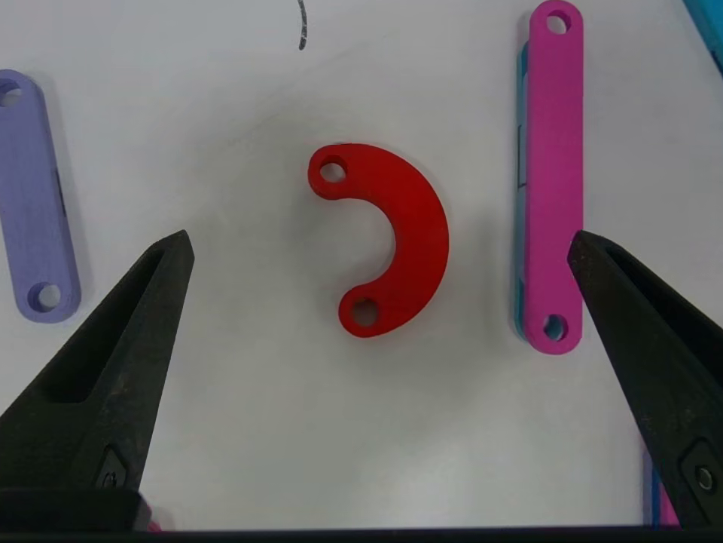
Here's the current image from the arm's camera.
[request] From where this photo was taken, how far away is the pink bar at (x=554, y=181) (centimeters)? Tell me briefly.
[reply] Maybe 17.9 cm.
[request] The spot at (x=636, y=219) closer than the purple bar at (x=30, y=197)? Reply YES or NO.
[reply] NO
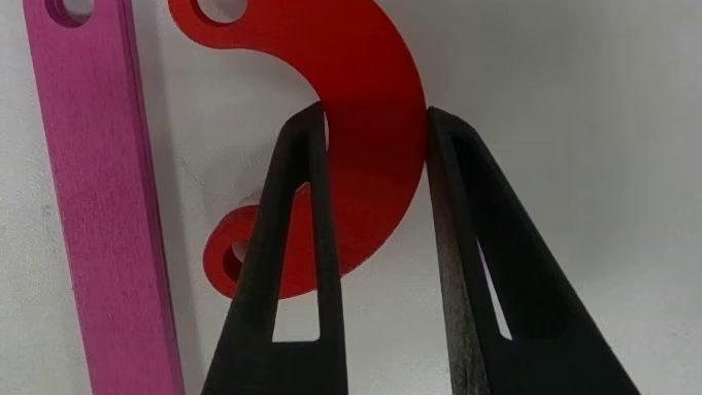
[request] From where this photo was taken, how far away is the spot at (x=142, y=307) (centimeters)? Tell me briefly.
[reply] Maybe 13.8 cm.
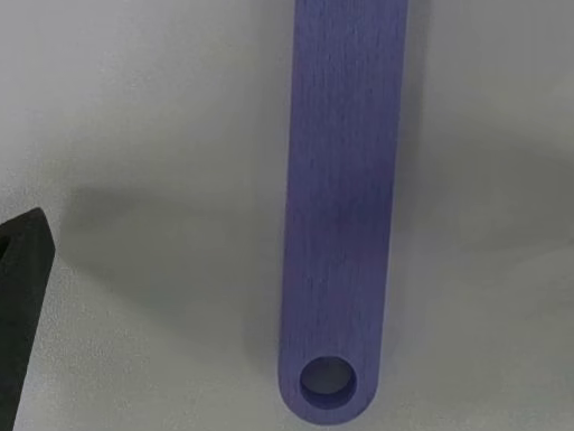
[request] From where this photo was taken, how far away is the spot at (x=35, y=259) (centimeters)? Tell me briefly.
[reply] Maybe 11.0 cm.
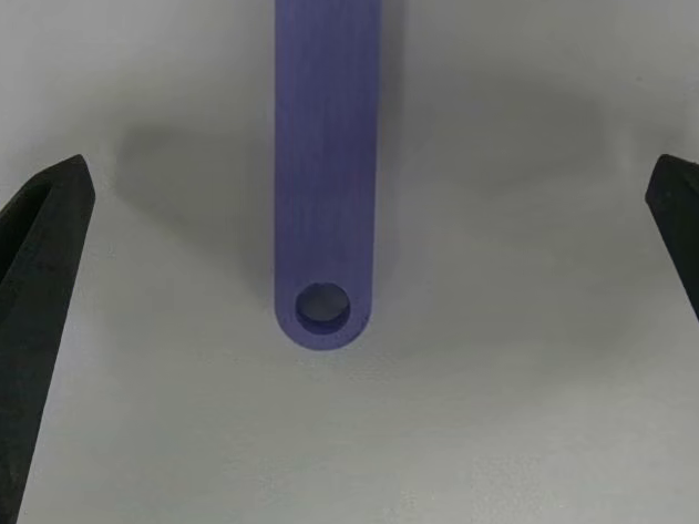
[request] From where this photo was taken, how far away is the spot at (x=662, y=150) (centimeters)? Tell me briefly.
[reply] Maybe 13.5 cm.
